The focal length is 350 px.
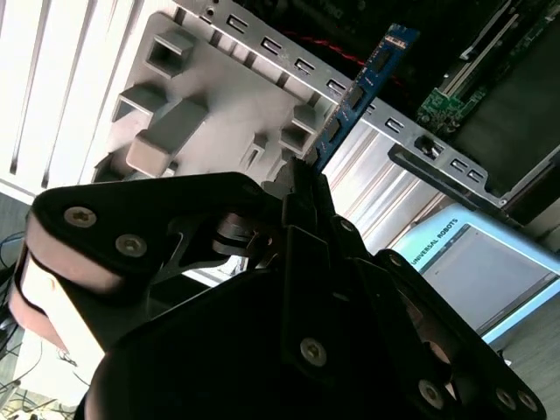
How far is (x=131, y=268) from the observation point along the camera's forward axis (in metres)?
0.072

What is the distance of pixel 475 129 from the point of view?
1.134 feet

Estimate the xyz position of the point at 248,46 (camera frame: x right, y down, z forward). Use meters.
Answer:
(-0.017, -0.091, 0.195)

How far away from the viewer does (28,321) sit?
8.9cm

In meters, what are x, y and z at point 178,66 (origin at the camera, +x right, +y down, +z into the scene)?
(-0.103, -0.145, 0.353)

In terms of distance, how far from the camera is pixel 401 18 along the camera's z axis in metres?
0.319

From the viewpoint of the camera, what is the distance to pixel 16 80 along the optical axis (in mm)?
379

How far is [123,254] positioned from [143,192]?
24mm

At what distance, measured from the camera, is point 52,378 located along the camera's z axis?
1.923 meters

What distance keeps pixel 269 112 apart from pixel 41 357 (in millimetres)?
2111

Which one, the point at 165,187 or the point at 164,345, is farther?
the point at 165,187

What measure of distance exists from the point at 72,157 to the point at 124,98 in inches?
5.56

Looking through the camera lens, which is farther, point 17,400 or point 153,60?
point 17,400

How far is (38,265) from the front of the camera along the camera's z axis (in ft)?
0.250

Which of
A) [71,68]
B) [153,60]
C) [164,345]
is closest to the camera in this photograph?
[164,345]

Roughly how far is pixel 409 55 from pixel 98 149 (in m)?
0.365

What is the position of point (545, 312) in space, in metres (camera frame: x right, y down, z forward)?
(1.290, 0.510, 1.659)

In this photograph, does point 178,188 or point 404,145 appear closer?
point 178,188

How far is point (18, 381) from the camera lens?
6.447 ft

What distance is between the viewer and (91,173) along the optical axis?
38.9 centimetres

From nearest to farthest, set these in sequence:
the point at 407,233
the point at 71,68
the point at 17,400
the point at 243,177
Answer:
the point at 243,177 → the point at 71,68 → the point at 407,233 → the point at 17,400

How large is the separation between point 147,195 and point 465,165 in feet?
0.680

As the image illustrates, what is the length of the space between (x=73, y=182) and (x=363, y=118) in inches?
15.64
